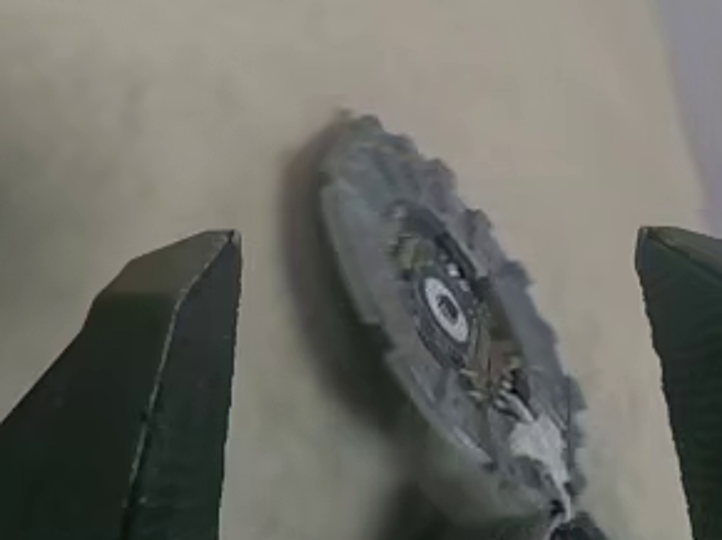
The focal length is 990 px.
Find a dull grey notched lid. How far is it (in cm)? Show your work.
Position in the image: (444, 304)
Edges: (372, 117), (531, 511)
Apparent size = sqrt((531 - 372)^2 + (511 - 117)^2) = 425 px
Real size: about 8.3 cm
Depth = focal length * real size / apparent size = 990 * 8.3 / 425 = 19.3 cm
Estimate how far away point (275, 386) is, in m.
0.162
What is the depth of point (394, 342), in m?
0.167
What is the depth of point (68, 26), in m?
0.141
